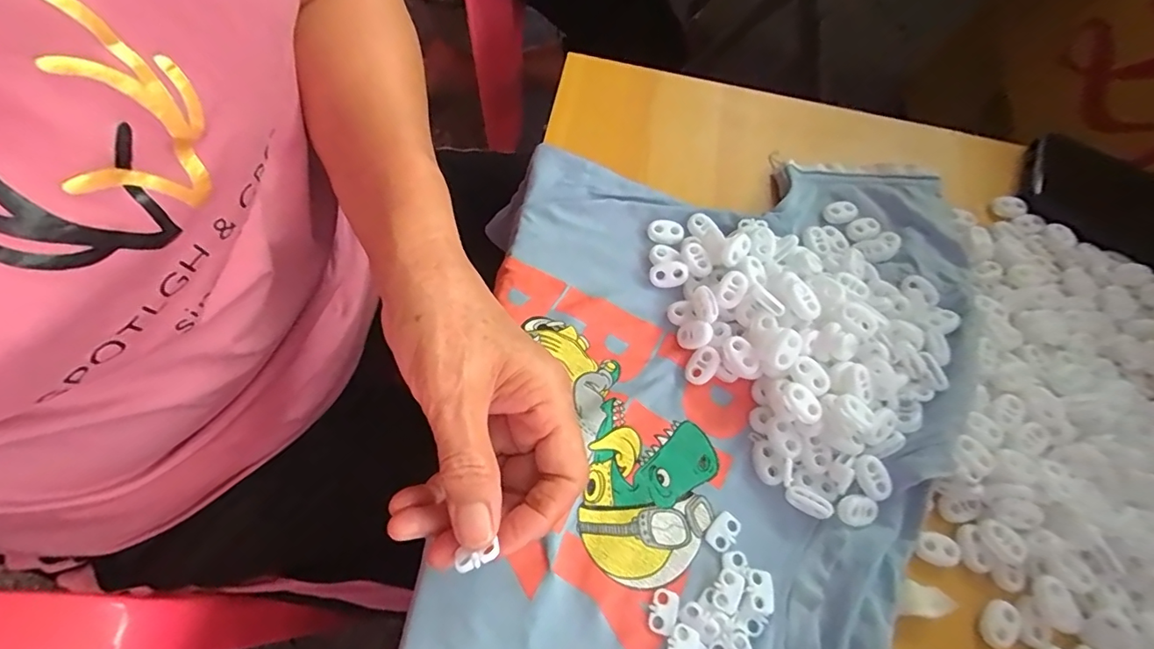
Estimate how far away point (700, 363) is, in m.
0.281
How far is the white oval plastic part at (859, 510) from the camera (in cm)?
25.5
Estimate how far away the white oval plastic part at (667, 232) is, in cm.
31.8
